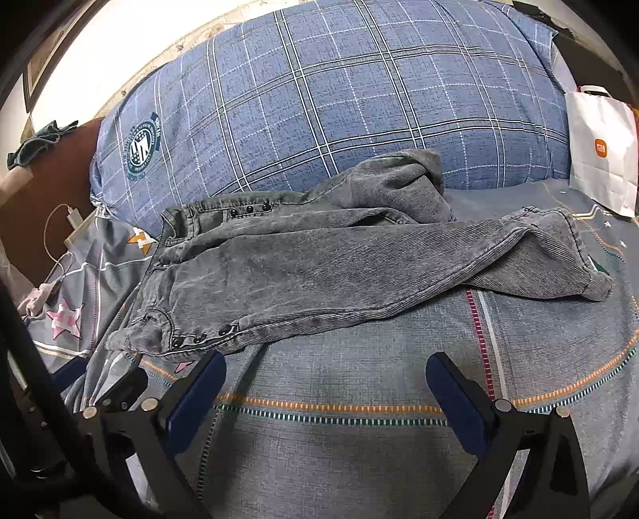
### Is the point at (374,237) at less than 0.4 m from the camera?
Yes

### Estimate depth: the point at (470,218).
Approx. 0.267 m

### How far away from the viewer does the point at (356,304) sit?
Approx. 0.196 m

### What depth would a depth sensor at the camera report for the point at (409,433)?
Approx. 0.126 m

### What depth does the camera see the point at (181,427) at?
Approx. 0.063 m

### How far does the camera sit from the point at (319,454)?
Approx. 0.131 m

